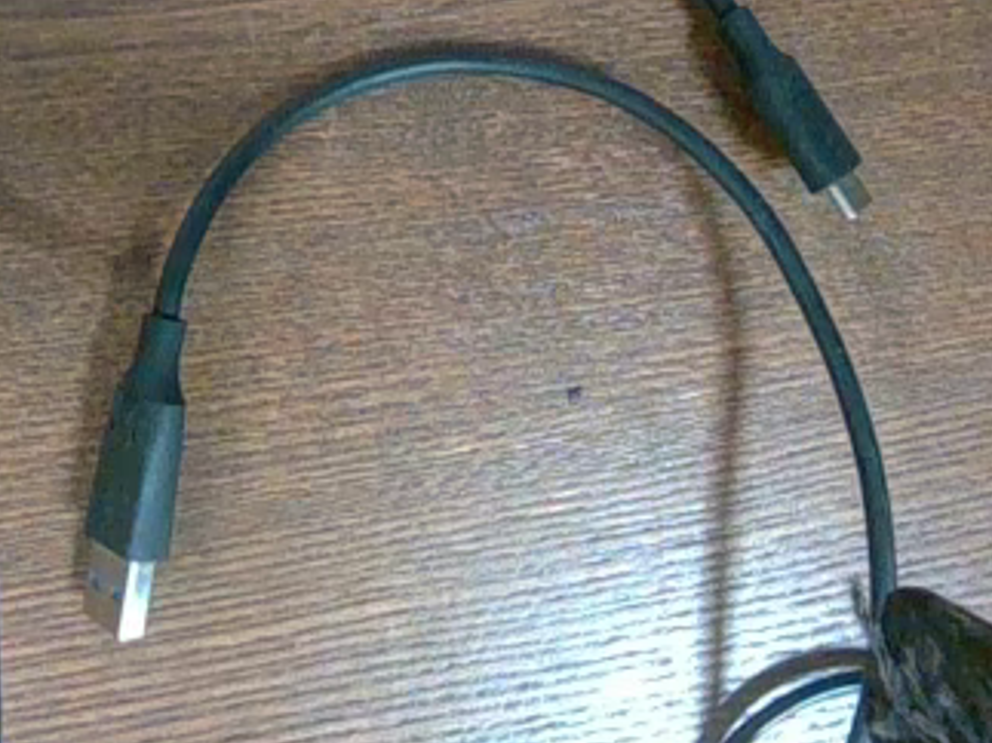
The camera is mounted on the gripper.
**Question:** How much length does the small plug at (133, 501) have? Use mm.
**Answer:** 53

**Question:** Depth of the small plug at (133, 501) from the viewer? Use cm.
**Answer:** 16

